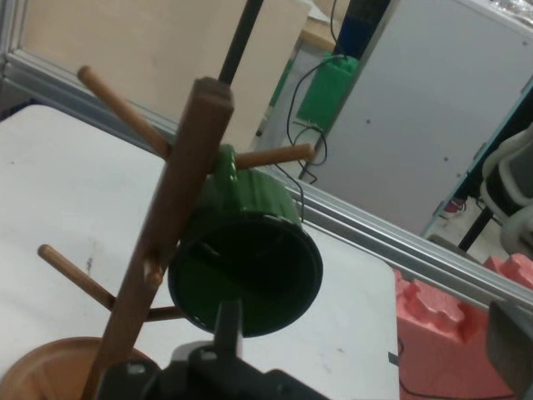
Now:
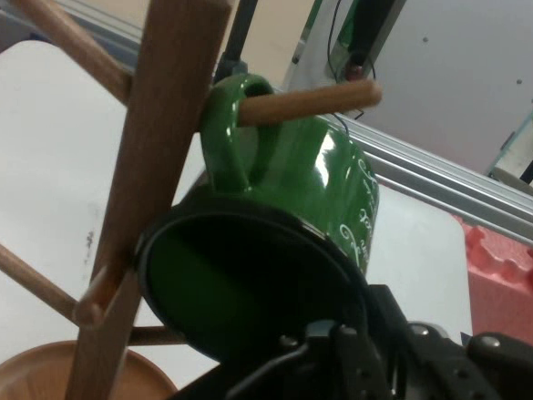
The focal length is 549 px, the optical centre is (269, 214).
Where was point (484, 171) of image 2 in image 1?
[419, 233]
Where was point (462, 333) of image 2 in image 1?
[389, 353]
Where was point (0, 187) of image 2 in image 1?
[17, 221]
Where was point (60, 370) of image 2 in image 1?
[71, 360]
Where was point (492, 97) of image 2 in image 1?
[424, 170]
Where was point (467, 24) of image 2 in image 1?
[403, 109]
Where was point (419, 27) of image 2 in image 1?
[363, 110]
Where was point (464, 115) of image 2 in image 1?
[401, 184]
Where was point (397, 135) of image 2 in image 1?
[346, 199]
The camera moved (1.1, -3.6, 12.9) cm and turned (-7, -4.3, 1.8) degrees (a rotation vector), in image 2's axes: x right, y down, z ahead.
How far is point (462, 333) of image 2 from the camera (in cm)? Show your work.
Same point in image 1: (389, 353)
Lens distortion: small
Corrected for the turn = (389, 353) rotated by (7, 4.3, -1.8) degrees = (433, 281)
Parallax in y = 281 − 333 = -52 px
Pixels from centre = 281 − 214 = 67 px
Depth = (focal length × move down − pixels from centre × move ahead) ÷ parallax = (549 × (-3.6) − 67 × 12.9) ÷ (-52) = (-1976.4 − 864.3) ÷ (-52) = -2840.7 ÷ (-52) = 54.6 cm
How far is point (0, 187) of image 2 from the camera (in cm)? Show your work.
Same point in image 1: (17, 221)
Lens distortion: small
Corrected for the turn = (17, 221) rotated by (7, 4.3, -1.8) degrees = (64, 162)
Parallax in x = 64 − 0 = 64 px
Pixels from centre = 64 − 269 = -205 px
Depth = (focal length × move right − pixels from centre × move ahead) ÷ parallax = (549 × 1.1 − (-205) × 12.9) ÷ 64 = (603.9 − (-2644.5)) ÷ 64 = 3248.4 ÷ 64 = 50.8 cm
